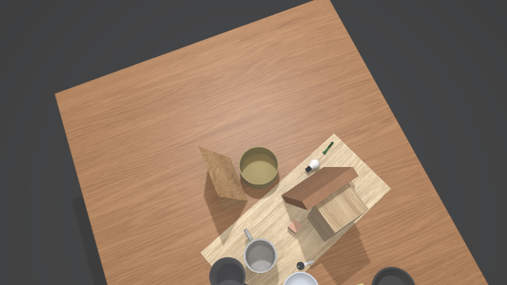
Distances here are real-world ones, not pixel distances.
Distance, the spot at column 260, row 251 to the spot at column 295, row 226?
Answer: 11 centimeters
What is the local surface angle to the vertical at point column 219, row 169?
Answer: 20°
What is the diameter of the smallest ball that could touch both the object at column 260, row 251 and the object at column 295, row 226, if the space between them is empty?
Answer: 7 centimeters
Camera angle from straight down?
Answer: 19°
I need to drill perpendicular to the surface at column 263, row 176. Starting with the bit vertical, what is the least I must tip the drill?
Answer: 0°
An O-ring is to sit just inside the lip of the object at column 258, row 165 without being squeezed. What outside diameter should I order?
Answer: 10 centimeters
